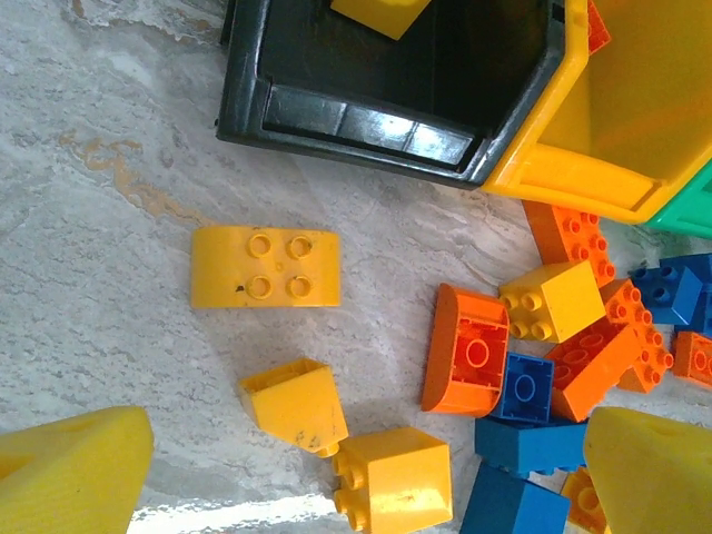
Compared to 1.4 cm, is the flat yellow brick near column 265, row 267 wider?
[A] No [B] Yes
B
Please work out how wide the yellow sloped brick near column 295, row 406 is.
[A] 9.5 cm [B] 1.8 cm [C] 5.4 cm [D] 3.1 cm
D
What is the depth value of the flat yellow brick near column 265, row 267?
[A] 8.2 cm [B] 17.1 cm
B
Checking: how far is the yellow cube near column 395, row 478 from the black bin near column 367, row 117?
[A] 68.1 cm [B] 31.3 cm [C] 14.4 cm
C
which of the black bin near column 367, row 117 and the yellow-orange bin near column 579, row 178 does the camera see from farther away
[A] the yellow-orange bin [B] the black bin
A
